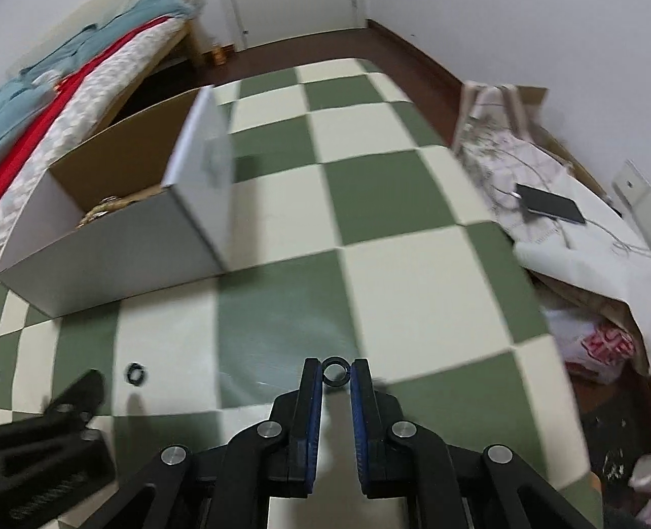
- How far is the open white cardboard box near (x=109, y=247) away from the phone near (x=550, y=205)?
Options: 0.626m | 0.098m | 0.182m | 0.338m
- 0.626m
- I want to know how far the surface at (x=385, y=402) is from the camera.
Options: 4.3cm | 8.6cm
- 8.6cm
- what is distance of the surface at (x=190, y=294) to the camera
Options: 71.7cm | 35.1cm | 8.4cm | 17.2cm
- 17.2cm
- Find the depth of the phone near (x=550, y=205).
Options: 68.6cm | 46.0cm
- 46.0cm
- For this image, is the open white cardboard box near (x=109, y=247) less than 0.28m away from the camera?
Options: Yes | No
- Yes
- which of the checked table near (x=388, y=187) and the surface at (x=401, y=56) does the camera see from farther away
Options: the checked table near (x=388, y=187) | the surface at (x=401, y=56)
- the surface at (x=401, y=56)
